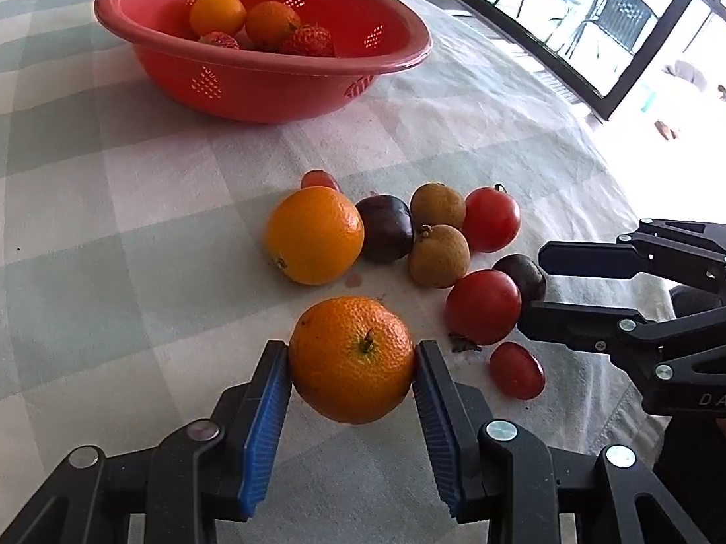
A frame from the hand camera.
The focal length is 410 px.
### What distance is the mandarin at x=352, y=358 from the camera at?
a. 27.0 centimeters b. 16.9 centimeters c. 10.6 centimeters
c.

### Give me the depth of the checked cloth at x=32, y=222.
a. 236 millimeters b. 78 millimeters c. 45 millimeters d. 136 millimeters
d.

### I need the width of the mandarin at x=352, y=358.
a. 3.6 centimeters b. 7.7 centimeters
a.

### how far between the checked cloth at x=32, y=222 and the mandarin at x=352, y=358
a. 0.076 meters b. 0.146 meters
b.

